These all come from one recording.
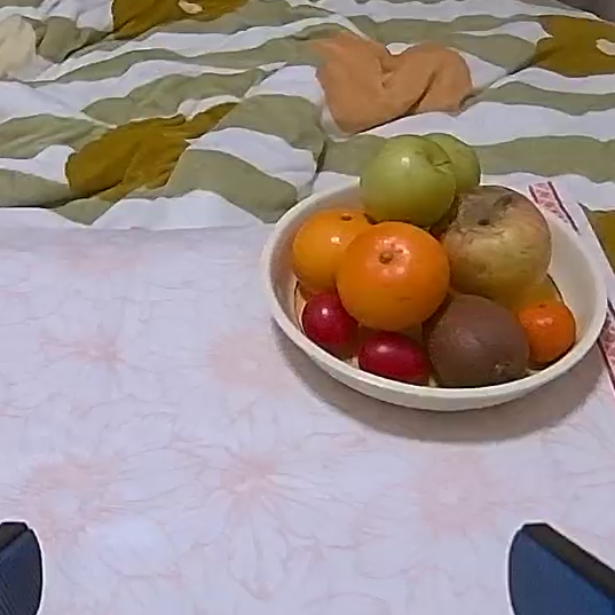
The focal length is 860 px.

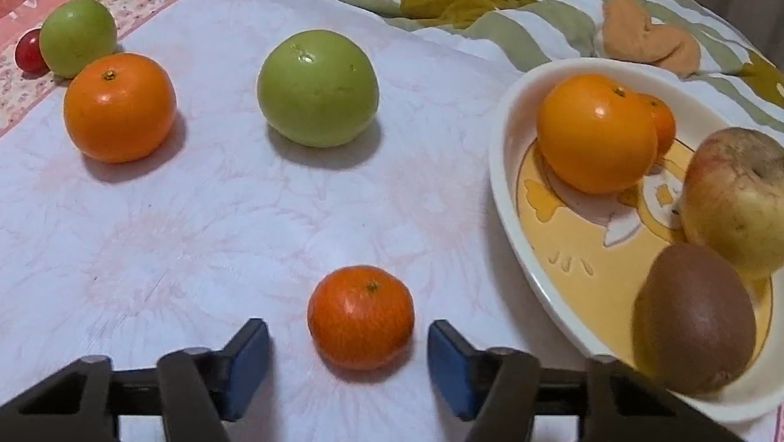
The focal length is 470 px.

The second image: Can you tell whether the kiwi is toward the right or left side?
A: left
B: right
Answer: B: right
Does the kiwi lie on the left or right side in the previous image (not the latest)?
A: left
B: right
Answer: B: right
